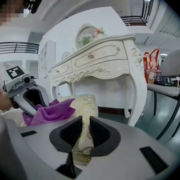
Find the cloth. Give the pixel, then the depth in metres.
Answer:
[48, 113], 0.084 metres

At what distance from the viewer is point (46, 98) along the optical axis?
0.12 m

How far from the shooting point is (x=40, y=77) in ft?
4.59

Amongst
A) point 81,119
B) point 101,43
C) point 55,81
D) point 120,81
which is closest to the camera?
point 81,119

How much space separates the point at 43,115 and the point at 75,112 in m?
0.08

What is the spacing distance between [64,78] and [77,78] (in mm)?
167

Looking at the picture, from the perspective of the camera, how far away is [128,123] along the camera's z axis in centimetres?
28.3

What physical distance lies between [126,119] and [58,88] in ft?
5.28

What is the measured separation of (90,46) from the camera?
0.947ft

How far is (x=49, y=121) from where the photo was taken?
75mm

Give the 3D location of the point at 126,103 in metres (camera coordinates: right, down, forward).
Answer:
(0.439, 0.159, 0.562)

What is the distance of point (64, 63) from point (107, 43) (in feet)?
1.32

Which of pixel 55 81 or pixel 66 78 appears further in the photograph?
pixel 55 81

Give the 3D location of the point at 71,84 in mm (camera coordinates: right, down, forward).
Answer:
(-355, -101, 1003)

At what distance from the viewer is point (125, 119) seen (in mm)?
581

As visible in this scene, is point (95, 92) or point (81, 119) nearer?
point (81, 119)

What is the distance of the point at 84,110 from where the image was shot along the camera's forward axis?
0.506 feet

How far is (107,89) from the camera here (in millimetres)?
742
